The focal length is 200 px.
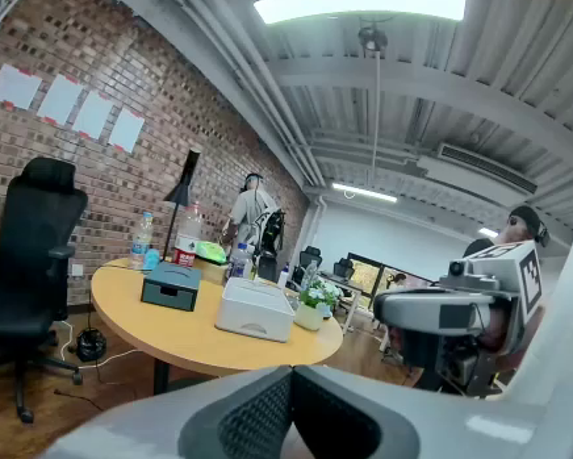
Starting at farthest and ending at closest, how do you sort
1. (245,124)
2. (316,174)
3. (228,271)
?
(316,174)
(245,124)
(228,271)

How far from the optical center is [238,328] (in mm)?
451

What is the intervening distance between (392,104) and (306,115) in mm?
1140

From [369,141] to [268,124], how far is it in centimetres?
139.6

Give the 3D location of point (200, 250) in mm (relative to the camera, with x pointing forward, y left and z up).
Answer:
(828, 380, -86)

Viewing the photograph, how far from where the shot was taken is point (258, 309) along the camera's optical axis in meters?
0.463

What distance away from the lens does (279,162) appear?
3287 mm

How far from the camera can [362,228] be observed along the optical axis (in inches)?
165.30

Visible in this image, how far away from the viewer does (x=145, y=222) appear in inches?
26.12

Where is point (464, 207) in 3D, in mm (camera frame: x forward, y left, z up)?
(2922, -3199, 516)

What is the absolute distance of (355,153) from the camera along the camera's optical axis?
263.0 cm

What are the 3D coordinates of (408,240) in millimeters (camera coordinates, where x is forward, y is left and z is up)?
(3831, -2568, -161)

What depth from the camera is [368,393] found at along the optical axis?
0.229 ft

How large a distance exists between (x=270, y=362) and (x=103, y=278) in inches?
21.90

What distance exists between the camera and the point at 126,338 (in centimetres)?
29.1

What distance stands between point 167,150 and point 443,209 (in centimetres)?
444.4

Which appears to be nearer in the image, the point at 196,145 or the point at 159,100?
the point at 159,100

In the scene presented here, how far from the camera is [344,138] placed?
8.995ft

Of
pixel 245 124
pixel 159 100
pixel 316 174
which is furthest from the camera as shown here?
pixel 316 174

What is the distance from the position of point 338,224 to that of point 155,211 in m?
3.617

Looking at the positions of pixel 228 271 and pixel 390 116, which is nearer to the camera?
pixel 228 271

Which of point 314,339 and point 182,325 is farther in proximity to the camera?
point 314,339

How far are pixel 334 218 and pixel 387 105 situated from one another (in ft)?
8.932
